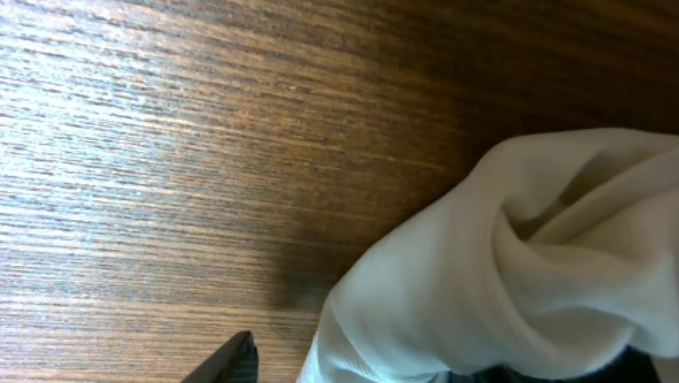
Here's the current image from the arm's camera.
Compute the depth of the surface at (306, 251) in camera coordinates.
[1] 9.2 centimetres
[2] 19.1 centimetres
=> 1
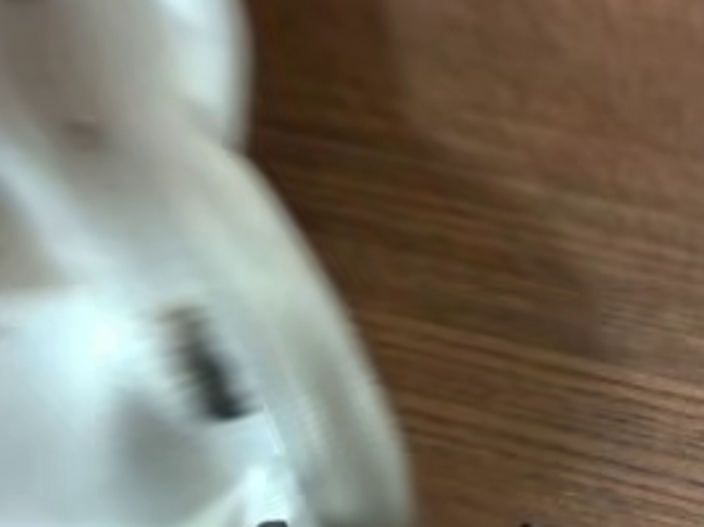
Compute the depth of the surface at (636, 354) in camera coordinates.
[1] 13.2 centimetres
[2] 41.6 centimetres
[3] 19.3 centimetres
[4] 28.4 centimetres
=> 1
